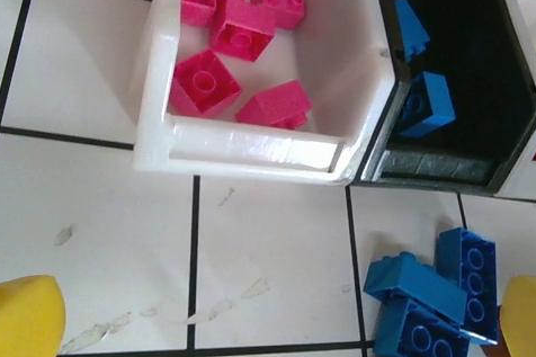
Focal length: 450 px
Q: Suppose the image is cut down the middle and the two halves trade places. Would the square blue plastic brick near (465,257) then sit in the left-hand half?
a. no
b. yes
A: b. yes
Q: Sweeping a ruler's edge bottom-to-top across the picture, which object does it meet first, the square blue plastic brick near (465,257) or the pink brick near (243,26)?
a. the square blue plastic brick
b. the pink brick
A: a. the square blue plastic brick
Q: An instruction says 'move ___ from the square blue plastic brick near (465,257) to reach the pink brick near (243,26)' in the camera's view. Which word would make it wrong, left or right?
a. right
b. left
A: a. right
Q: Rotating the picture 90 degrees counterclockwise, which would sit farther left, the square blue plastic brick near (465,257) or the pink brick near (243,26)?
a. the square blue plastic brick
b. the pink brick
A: b. the pink brick
